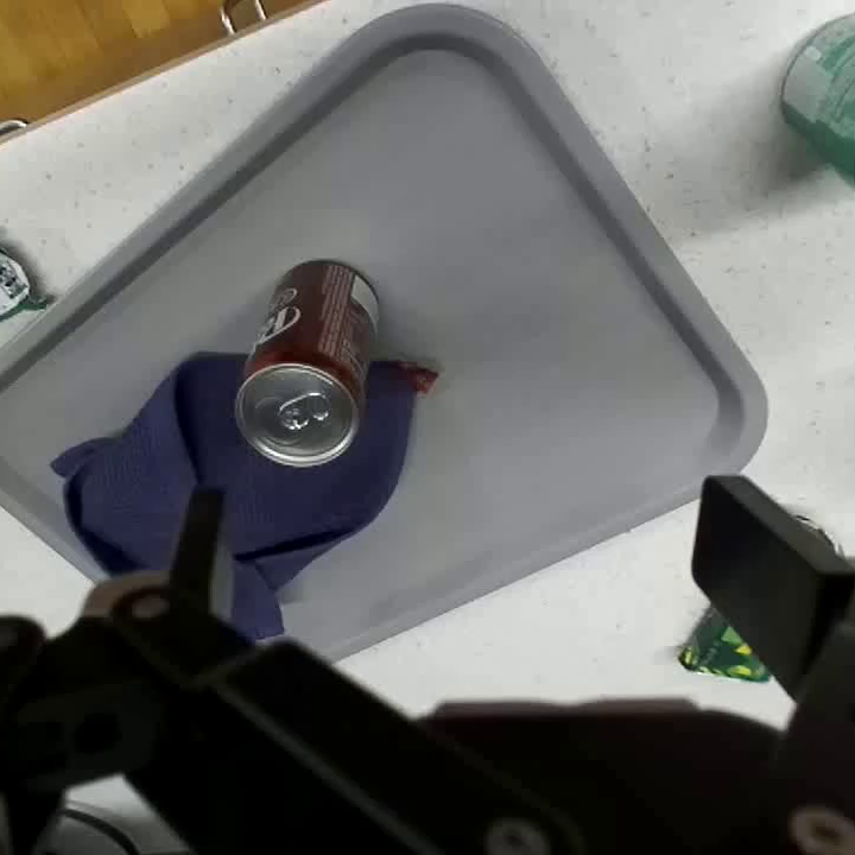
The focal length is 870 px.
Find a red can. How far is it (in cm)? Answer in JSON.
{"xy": [312, 355], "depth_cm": 36.6}
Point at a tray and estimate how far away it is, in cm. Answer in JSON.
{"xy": [543, 331], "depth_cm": 45.0}
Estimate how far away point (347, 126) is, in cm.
40.6
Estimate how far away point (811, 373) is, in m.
0.442
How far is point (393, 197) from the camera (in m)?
0.422
